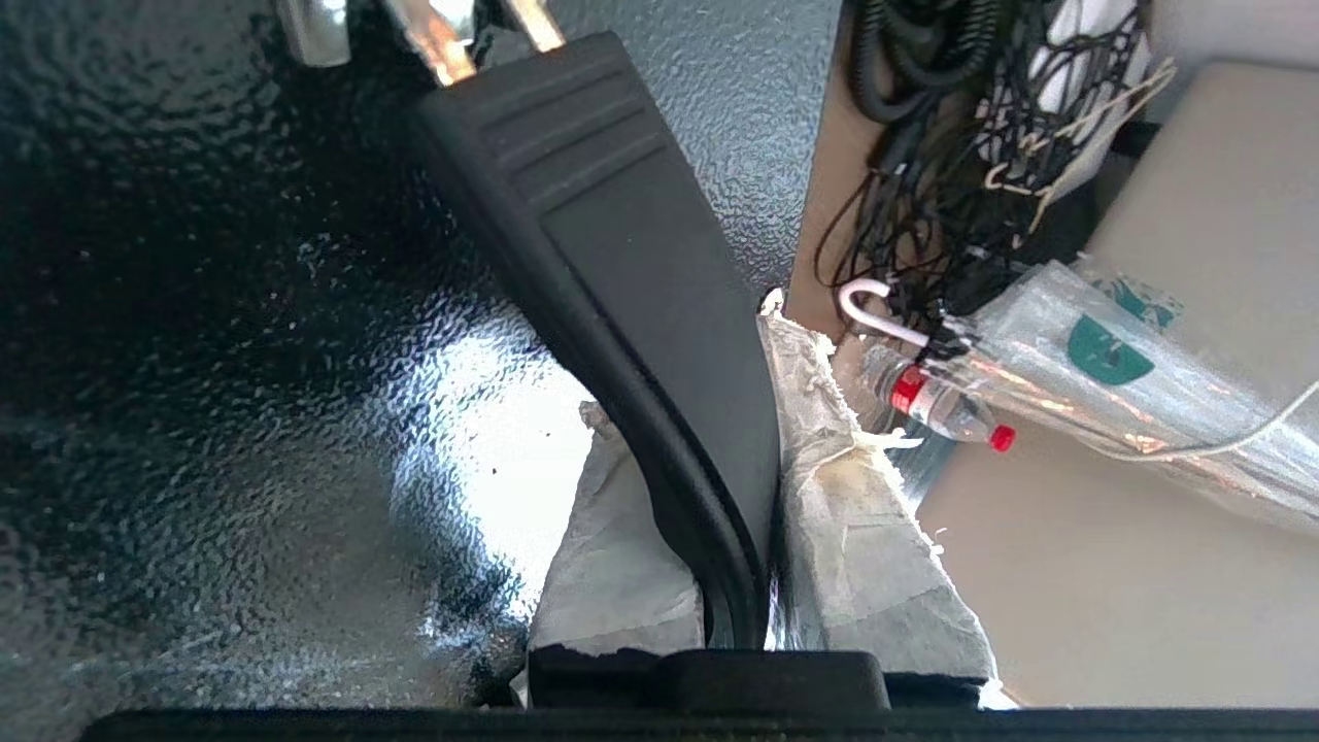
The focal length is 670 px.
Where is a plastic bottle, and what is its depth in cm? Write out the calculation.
Position in the image: (936, 405)
Edges: (886, 375), (1008, 448)
Apparent span = √((1008 − 886)² + (448 − 375)²) = 142 px
Actual span ≈ 16.8 cm
Depth = focal length × actual span / apparent span = 670 × 16.8 / 142 = 79.3 cm
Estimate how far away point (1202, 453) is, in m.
0.654
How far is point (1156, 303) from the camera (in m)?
0.793
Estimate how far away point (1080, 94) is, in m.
0.795
